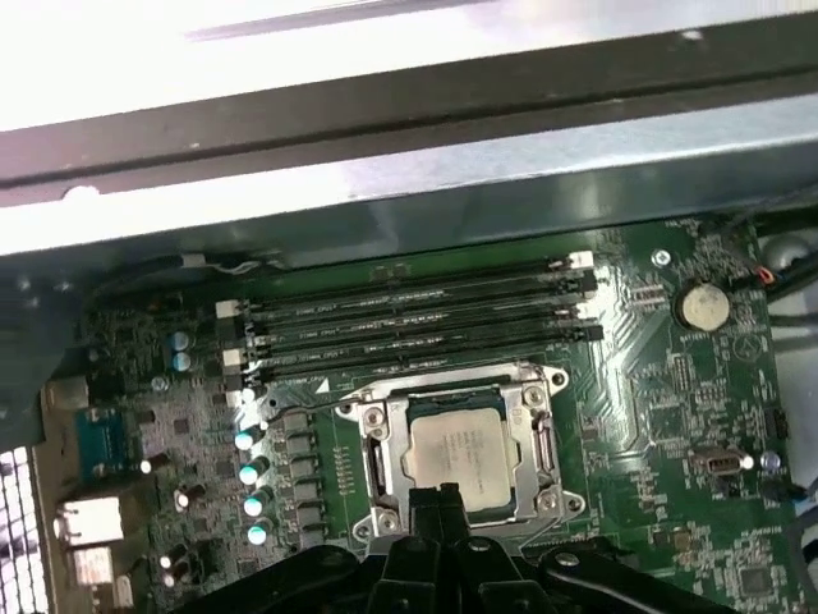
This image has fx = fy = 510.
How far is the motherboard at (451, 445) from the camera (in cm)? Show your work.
Real span ≈ 30.1 cm
Edge pixels: (86, 483), (781, 411)
Apparent span = √((781 - 86)² + (483 - 411)²) = 699 px
Depth = focal length × real span / apparent span = 510 × 30.1 / 699 = 22.0 cm
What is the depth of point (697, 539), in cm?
22.1
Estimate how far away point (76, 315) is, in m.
0.185
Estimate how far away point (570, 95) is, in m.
0.074
